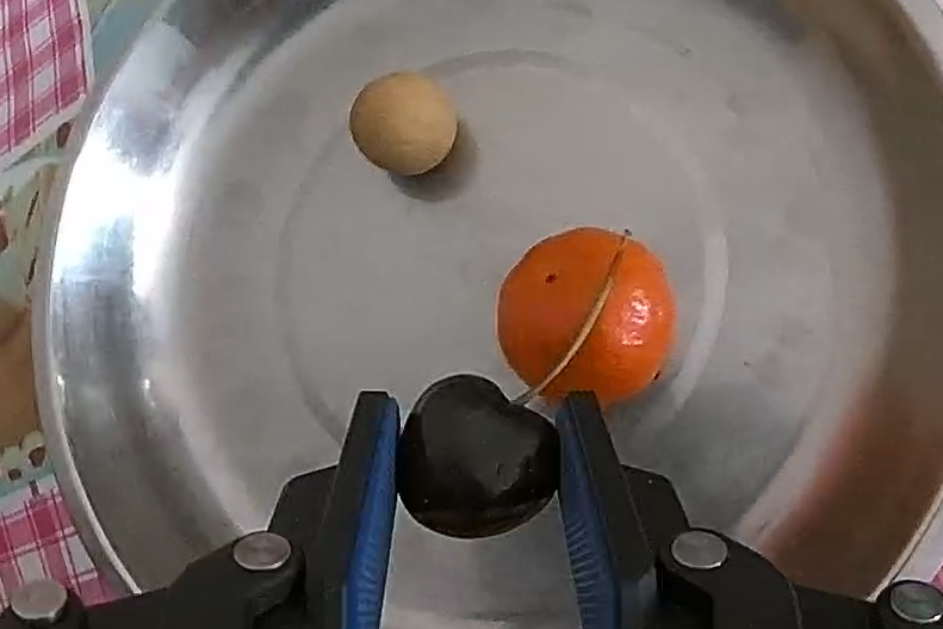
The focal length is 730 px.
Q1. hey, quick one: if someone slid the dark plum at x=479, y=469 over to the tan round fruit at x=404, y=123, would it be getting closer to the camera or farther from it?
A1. farther

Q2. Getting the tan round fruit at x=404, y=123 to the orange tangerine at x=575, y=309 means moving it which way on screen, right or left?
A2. right

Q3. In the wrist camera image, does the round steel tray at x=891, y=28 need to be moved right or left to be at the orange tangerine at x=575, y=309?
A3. left

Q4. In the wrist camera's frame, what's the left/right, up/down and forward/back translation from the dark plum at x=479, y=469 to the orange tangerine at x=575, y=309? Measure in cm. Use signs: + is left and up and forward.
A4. -1.8, 2.2, 2.6

